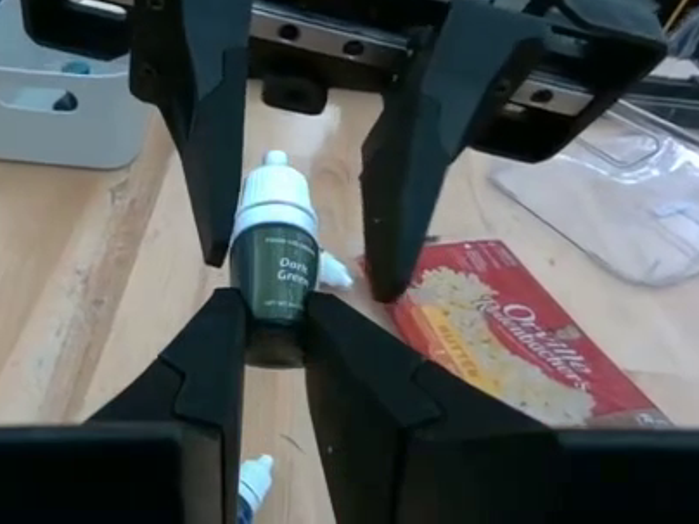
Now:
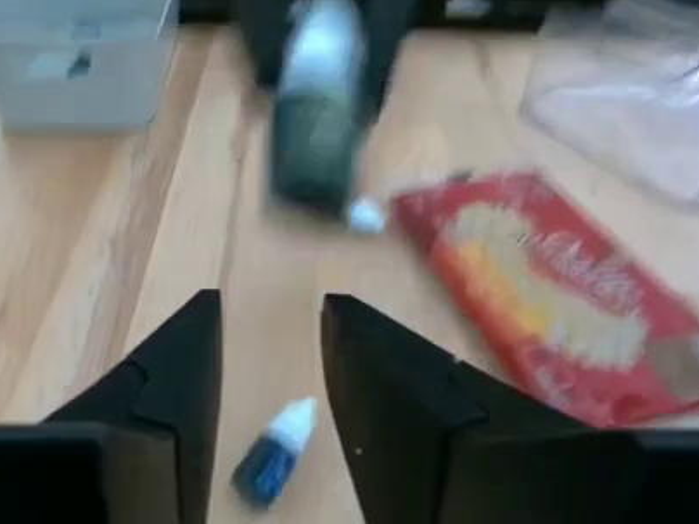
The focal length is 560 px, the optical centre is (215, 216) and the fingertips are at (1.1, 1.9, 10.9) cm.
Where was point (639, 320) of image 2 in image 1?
[585, 395]
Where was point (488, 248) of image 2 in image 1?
[450, 312]
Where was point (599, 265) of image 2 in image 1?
[552, 338]
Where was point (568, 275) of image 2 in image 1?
[522, 346]
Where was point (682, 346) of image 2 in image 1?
[622, 420]
